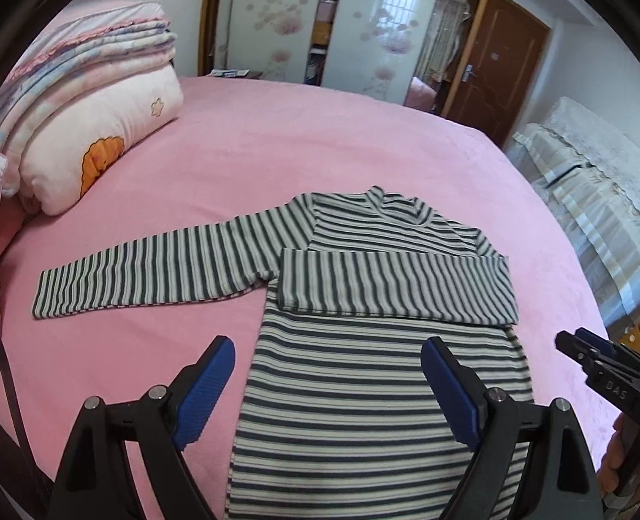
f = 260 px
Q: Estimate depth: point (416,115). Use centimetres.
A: Depth: 110.6 centimetres.
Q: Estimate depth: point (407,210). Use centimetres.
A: Depth: 47.8 centimetres.
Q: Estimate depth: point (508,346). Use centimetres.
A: Depth: 32.9 centimetres.
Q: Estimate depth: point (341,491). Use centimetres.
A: Depth: 19.3 centimetres.
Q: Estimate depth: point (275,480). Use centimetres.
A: Depth: 19.4 centimetres.
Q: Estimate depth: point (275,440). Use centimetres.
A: Depth: 22.3 centimetres.
